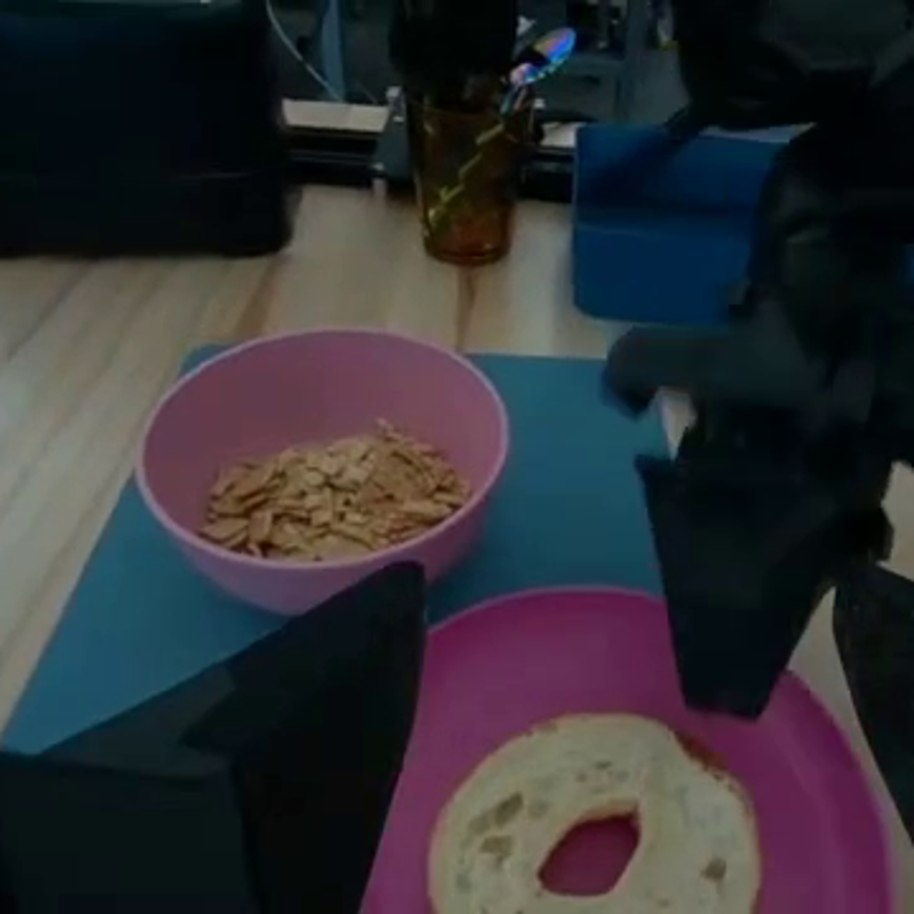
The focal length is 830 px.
(1) Is the pink bowl at column 298, row 389 found on the right side of the jaws from the camera's view?
Solution: No
(2) Along the hand's own axes, what displacement gets it to the bagel, in centimetres?
Solution: Left 0.1 cm, down 14.3 cm, forward 13.9 cm
(3) How far must the end effector move forward until its tips are level with the pink bowl at column 298, row 389, in centimetres?
Solution: 28.3 cm
